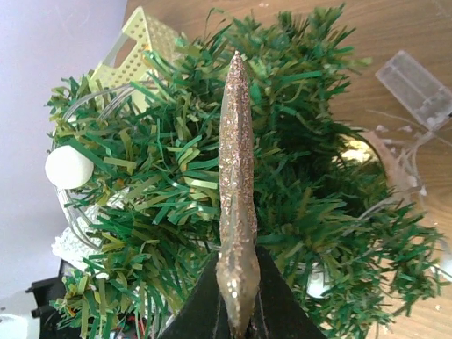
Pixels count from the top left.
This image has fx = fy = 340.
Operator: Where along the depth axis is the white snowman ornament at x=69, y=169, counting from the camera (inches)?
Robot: 4.6 in
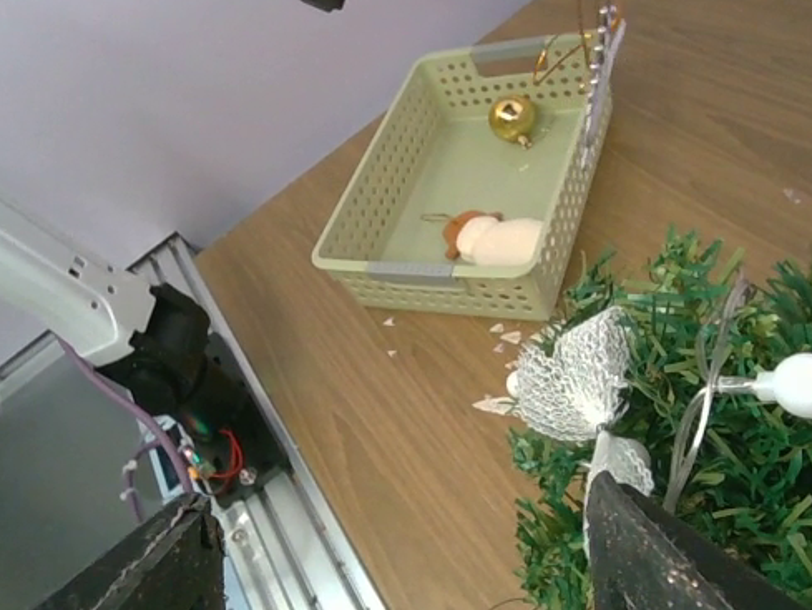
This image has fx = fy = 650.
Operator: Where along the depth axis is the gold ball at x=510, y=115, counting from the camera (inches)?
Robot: 25.9 in
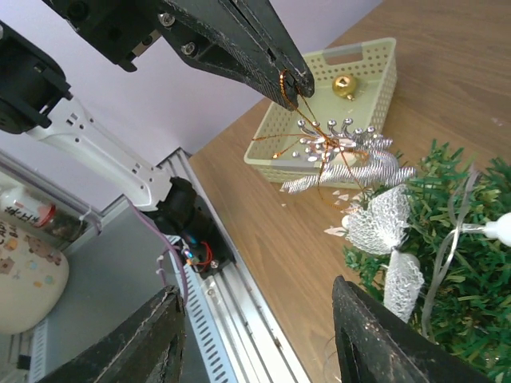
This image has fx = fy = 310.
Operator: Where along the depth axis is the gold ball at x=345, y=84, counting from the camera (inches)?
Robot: 24.5 in
